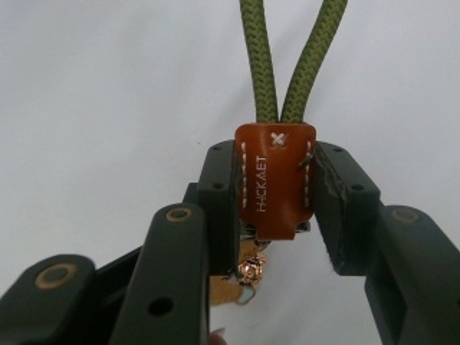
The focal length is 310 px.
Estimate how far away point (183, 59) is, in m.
0.15
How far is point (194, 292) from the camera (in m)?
0.05
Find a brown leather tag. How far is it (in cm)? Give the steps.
Position in the image: (273, 145)
Opposite edges: (275, 124), (275, 239)
Span in pixels = 239 − 124 = 115 px
Actual span ≈ 3.5 cm
Distance = focal length × actual span ÷ span in pixels = 310 × 3.5 ÷ 115 = 9.4 cm
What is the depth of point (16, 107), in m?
0.15
